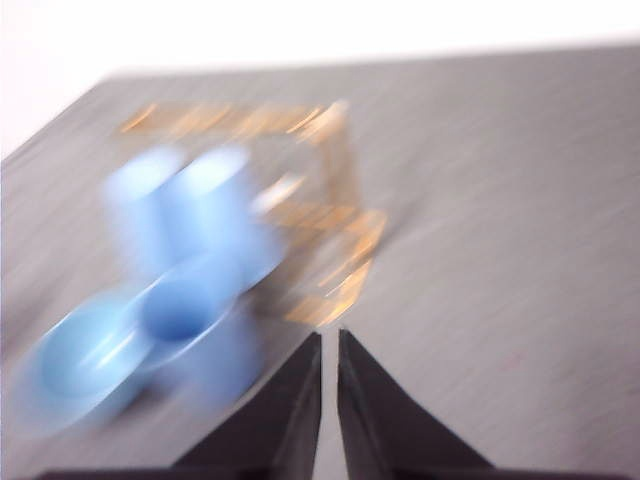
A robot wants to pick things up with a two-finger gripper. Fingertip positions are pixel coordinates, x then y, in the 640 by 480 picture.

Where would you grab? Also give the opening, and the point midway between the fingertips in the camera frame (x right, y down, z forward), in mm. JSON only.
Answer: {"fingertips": [[180, 388], [251, 308]], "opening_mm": 79, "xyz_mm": [-86, 84, 352]}

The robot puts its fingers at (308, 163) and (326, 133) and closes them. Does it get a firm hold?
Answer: No

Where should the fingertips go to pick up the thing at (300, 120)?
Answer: [[220, 153], [236, 131]]

